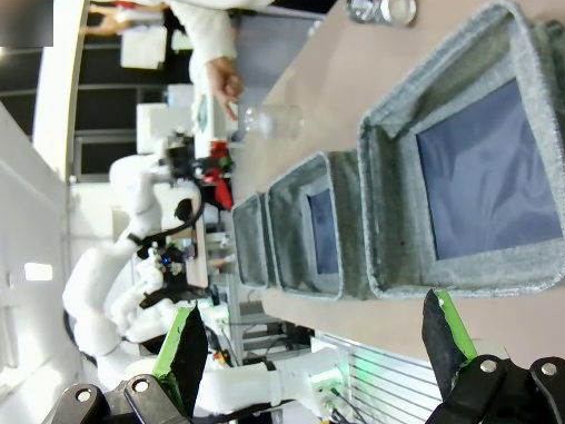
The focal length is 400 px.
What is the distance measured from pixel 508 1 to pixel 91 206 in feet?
19.986

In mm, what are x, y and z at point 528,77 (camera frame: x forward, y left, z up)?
(248, -180, 98)

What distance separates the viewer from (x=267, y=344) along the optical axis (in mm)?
2702

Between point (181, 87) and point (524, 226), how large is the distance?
5852 mm

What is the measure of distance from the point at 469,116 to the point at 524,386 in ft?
1.187

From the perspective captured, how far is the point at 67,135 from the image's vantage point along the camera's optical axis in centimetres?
518.4

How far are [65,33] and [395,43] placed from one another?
6061mm

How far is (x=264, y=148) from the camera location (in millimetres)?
1121

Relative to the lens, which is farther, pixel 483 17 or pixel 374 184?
pixel 374 184

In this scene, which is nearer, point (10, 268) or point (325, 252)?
point (325, 252)

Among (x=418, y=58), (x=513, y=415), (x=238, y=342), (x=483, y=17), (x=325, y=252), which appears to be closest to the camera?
(x=513, y=415)

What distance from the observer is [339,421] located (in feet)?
3.287

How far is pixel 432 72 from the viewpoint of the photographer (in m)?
0.360

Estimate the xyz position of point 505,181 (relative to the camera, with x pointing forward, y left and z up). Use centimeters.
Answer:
(35.6, -21.7, 2.9)

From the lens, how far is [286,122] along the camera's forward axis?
0.878 m

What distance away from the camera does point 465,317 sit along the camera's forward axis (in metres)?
0.421

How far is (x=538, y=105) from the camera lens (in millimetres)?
239

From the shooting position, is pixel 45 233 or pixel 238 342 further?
pixel 45 233

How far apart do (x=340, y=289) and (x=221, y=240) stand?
6.828ft

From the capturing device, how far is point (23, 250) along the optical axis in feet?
11.245

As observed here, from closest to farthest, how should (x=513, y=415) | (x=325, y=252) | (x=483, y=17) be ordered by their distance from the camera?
(x=513, y=415) → (x=483, y=17) → (x=325, y=252)

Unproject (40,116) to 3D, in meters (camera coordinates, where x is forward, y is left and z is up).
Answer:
(5.003, 3.480, 1.340)

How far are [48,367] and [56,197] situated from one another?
92.88 inches
